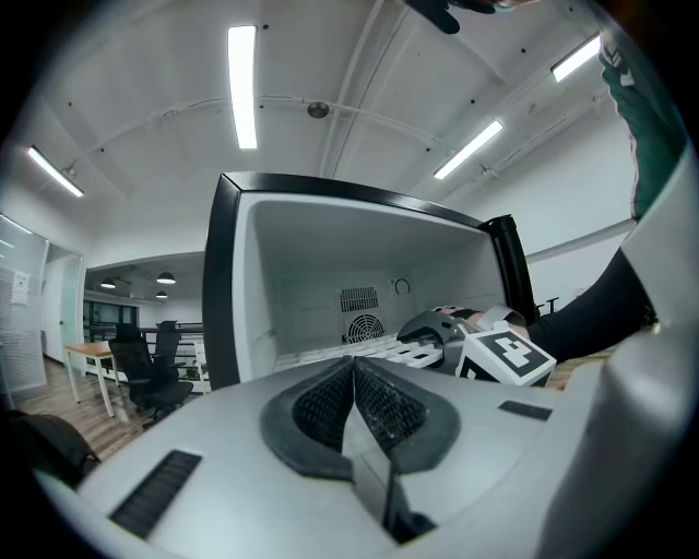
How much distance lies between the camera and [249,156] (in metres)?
1.99

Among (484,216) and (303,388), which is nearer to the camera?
(303,388)

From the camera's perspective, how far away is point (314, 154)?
2238mm

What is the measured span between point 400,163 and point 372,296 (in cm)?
309.4

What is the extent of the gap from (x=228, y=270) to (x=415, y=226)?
198 mm

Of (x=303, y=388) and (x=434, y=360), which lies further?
(x=434, y=360)

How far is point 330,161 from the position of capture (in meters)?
2.31

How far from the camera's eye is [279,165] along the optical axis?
2.31 m

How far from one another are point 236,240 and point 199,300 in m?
4.24

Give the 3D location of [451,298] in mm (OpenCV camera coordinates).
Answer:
(218, 43, 322)

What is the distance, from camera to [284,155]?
214.4cm

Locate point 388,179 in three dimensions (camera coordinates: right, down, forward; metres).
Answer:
(0.739, -1.940, 2.896)

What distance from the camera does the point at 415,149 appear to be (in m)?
2.19

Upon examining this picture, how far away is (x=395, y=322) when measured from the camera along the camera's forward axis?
0.37 metres

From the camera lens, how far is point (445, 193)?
3116mm

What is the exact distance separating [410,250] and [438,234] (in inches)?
2.54

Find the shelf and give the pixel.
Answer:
(362, 349)

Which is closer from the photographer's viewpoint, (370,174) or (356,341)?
(356,341)
